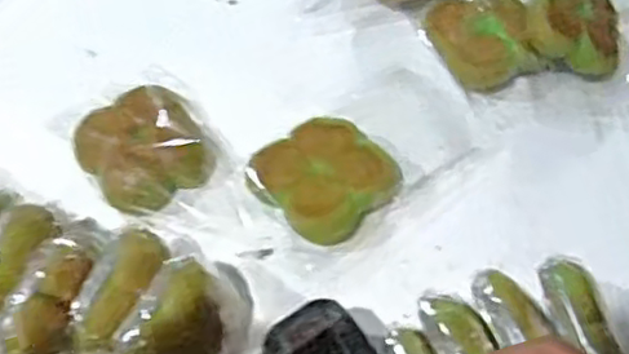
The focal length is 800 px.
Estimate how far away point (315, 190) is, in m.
0.675
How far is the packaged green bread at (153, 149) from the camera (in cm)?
72.0
